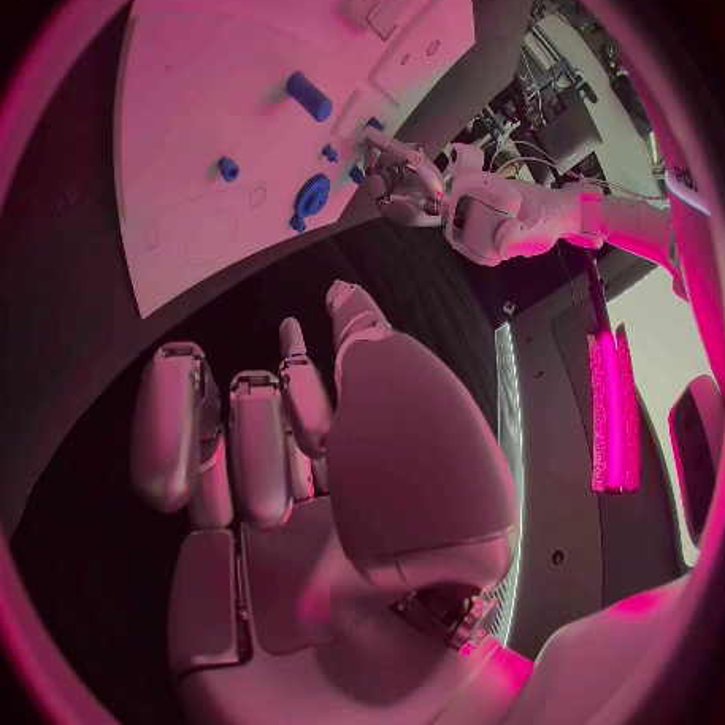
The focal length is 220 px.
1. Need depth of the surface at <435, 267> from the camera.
1.791 meters
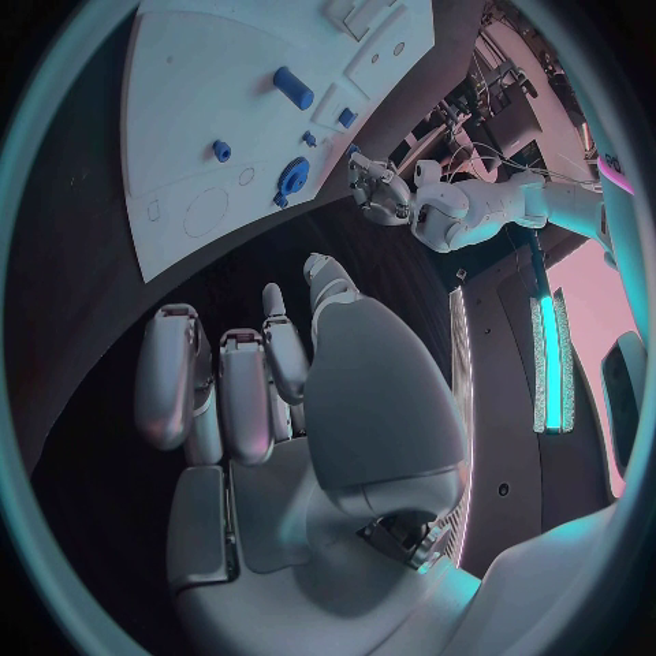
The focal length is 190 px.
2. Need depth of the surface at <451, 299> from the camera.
2.439 meters
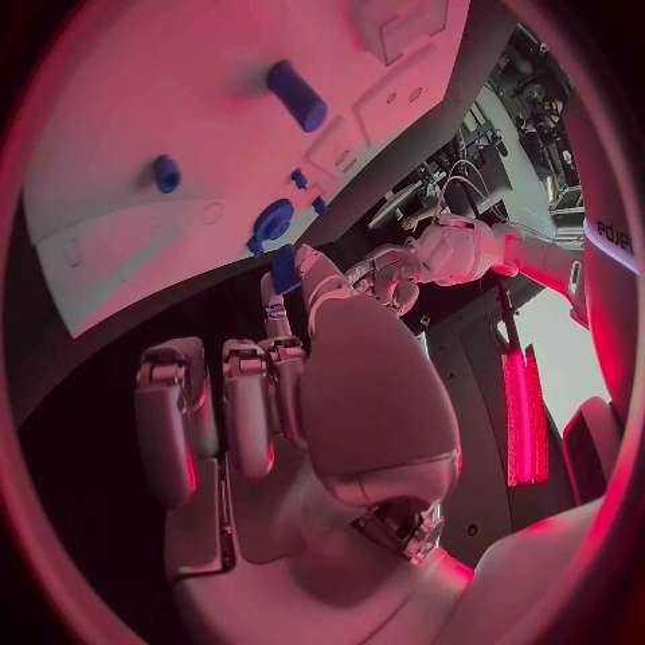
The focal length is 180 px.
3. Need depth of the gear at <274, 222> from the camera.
0.218 meters
